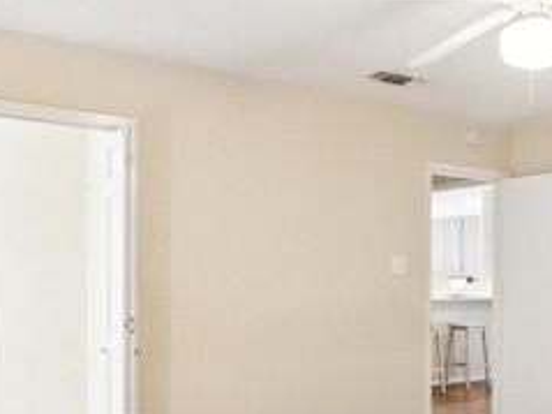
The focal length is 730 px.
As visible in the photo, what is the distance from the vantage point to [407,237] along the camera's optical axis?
516 centimetres

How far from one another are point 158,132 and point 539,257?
2923 mm

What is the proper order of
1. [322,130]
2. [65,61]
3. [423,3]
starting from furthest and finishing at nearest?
[322,130], [65,61], [423,3]

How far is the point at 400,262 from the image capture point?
5107 mm

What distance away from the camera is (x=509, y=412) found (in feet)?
17.8

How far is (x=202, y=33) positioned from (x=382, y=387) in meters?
2.58

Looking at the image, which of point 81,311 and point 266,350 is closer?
point 266,350

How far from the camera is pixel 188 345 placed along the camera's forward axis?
4.24m

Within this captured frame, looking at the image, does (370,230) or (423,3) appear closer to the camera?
(423,3)

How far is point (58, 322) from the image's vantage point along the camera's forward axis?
5.39m

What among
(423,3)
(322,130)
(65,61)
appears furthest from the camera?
(322,130)

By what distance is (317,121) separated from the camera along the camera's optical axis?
4862mm

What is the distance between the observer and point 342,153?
4939 millimetres

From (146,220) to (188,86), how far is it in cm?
81

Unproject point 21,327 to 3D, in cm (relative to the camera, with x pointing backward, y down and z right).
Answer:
(-526, 85, -170)

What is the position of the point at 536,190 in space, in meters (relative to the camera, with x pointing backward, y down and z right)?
(-5.40, -0.13, 1.99)

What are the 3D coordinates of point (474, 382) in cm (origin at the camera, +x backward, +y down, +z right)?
(-857, 216, 245)

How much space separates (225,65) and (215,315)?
56.4 inches

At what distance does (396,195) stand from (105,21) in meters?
2.26

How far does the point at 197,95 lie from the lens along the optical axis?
14.6ft

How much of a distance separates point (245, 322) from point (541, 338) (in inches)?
91.9

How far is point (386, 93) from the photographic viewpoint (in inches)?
193
